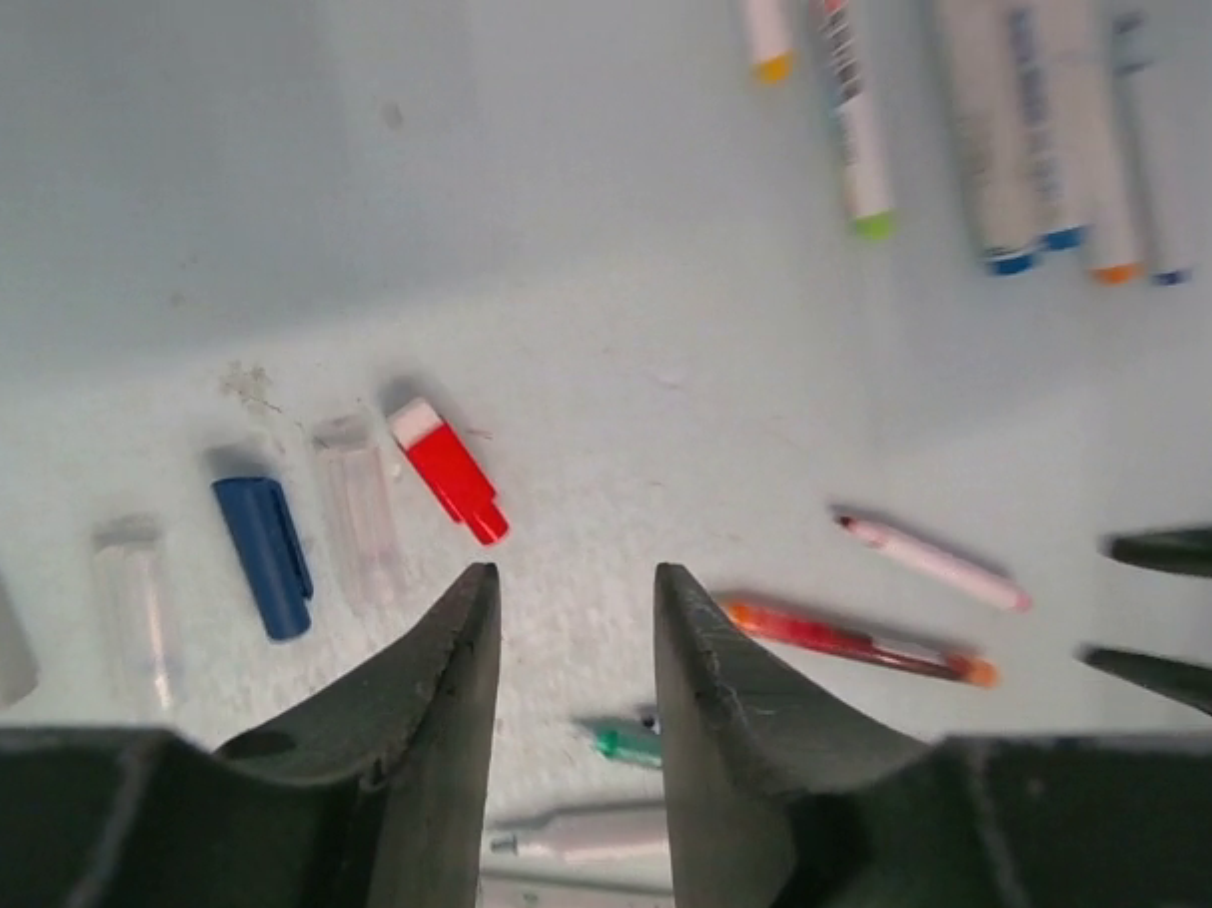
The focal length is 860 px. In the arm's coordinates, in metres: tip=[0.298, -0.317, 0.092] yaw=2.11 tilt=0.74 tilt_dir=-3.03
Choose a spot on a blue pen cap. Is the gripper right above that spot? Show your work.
Blue pen cap: at (252, 497)
Where the gripper would land: (479, 492)
Error right in the image ≈ -0.053 m
Error up in the image ≈ 0.004 m
Image right, in the arm's axes = (cos(yaw), sin(yaw)) = (cos(2.11), sin(2.11)) = (-0.513, 0.858)
Image up, in the arm's axes = (-sin(yaw), cos(yaw)) = (-0.858, -0.513)
Move = error right × image right + error up × image up = -0.053 × (-0.513, 0.858) + 0.004 × (-0.858, -0.513) = (0.024, -0.048) m
New position = tip + move = (0.298, -0.317) + (0.024, -0.048) = (0.322, -0.365) m
Length of the move = √(0.024² + (-0.048)²) = 0.054 m
Lined up (within 0.02 m)? 0.054 ≥ 0.02, so no
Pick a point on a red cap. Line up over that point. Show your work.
Red cap: at (434, 450)
Where the gripper would land: (479, 492)
Error right in the image ≈ -0.010 m
Error up in the image ≈ 0.012 m
Image right, in the arm's axes = (cos(yaw), sin(yaw)) = (cos(2.11), sin(2.11)) = (-0.513, 0.858)
Image up, in the arm's axes = (-sin(yaw), cos(yaw)) = (-0.858, -0.513)
Move = error right × image right + error up × image up = -0.010 × (-0.513, 0.858) + 0.012 × (-0.858, -0.513) = (-0.005, -0.015) m
New position = tip + move = (0.298, -0.317) + (-0.005, -0.015) = (0.293, -0.332) m
Length of the move = √((-0.005)² + (-0.015)²) = 0.016 m
Already lined up (within 0.02 m)? 0.016 < 0.02, so yes
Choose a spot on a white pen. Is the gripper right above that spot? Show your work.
White pen: at (917, 553)
Where the gripper would land: (479, 492)
Error right in the image ≈ 0.144 m
Error up in the image ≈ -0.034 m
Image right, in the arm's axes = (cos(yaw), sin(yaw)) = (cos(2.11), sin(2.11)) = (-0.513, 0.858)
Image up, in the arm's axes = (-sin(yaw), cos(yaw)) = (-0.858, -0.513)
Move = error right × image right + error up × image up = 0.144 × (-0.513, 0.858) + (-0.034) × (-0.858, -0.513) = (-0.045, 0.141) m
New position = tip + move = (0.298, -0.317) + (-0.045, 0.141) = (0.253, -0.176) m
Length of the move = √((-0.045)² + 0.141²) = 0.148 m
Lined up (within 0.02 m)? 0.148 ≥ 0.02, so no
